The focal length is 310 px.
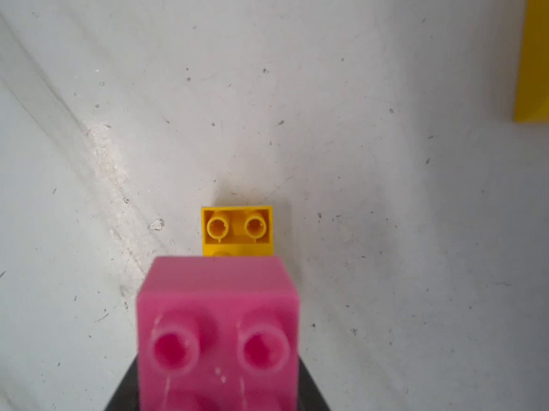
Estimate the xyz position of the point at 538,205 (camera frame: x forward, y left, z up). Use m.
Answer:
(0.168, -0.117, 0.001)

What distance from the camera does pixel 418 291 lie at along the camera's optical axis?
0.560 ft

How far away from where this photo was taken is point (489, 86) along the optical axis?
157 mm

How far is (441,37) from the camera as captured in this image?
151 mm

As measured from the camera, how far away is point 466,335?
0.18 m

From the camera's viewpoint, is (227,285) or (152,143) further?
(152,143)

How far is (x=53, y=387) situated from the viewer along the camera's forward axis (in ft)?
0.54

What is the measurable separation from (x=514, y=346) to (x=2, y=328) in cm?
26.6

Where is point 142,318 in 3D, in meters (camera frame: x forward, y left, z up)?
(0.061, 0.027, -0.021)

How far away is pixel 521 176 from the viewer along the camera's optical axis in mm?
165

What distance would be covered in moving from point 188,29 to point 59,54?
0.07 meters

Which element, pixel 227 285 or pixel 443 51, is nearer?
pixel 227 285

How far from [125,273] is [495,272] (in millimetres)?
181

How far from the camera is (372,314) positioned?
171mm

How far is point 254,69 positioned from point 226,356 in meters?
0.12

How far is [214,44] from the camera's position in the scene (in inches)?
5.57

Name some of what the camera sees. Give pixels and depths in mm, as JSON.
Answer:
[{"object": "pink square brick", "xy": [218, 354], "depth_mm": 64}, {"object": "flat yellow brick", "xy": [236, 228], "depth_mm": 139}]

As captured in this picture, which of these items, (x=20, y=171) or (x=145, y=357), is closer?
(x=145, y=357)
